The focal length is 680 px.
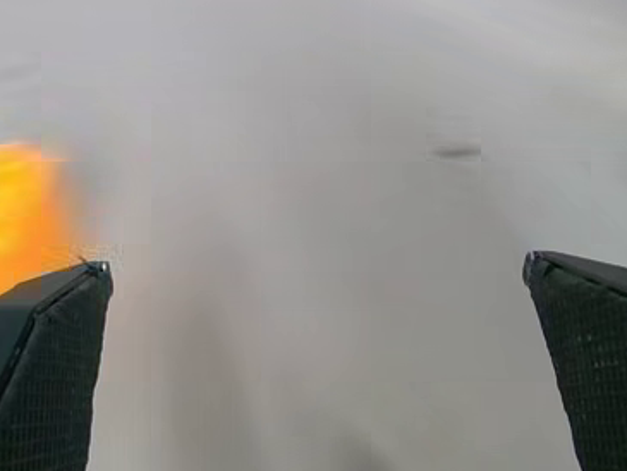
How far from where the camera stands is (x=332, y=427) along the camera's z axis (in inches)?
5.96

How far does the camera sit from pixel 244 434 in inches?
5.89

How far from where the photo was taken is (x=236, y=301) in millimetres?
175

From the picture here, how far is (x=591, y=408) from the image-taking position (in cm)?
8.6

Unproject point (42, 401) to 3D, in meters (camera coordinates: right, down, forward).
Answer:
(-0.029, 0.018, 0.070)

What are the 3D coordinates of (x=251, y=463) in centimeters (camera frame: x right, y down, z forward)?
(-1.3, 4.9, 14.5)

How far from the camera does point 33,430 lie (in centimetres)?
6.7

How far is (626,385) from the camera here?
3.10 inches

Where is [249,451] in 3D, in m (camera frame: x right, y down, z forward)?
(-0.014, 0.047, 0.147)

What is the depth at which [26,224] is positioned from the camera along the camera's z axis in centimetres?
14.5

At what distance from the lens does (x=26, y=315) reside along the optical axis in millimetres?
72

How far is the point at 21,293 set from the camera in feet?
0.26
